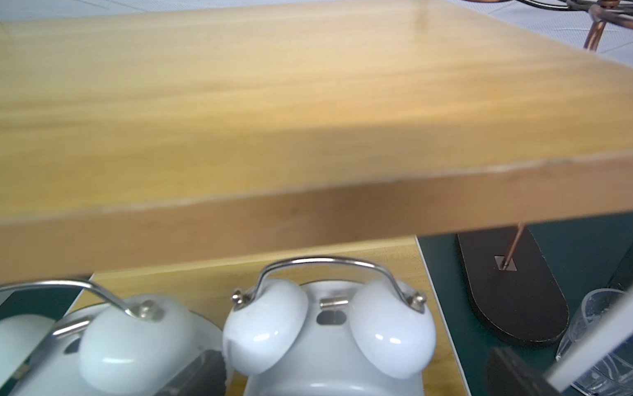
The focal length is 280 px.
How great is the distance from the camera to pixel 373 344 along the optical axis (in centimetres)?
9.8

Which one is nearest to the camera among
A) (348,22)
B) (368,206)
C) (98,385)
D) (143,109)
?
(368,206)

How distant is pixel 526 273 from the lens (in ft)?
1.223

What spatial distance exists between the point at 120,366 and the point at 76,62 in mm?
101

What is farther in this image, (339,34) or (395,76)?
(339,34)

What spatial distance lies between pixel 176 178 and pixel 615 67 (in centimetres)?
10.5

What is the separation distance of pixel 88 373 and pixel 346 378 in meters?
0.093

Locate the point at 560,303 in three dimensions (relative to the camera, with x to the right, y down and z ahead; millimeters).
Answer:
(329, 133, 334)

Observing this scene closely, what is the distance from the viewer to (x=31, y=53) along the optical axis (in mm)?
122

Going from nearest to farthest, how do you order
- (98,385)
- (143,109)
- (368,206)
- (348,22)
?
(368,206), (143,109), (98,385), (348,22)

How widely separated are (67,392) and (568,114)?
0.171 m

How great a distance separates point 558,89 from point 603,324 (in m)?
0.061

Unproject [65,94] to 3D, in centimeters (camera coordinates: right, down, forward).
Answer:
(-6.6, -2.5, 8.3)

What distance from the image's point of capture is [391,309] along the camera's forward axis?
101mm

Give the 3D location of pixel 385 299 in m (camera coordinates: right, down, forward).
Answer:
(0.027, 0.037, 0.104)

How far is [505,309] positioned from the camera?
0.338 metres

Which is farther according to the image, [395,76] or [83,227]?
[395,76]

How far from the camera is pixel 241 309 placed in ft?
0.365

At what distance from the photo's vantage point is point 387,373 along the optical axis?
0.326ft

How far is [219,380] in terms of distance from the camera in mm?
84

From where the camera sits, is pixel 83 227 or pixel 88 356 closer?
pixel 83 227

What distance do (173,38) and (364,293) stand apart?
5.10 inches

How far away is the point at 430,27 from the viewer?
0.373 feet
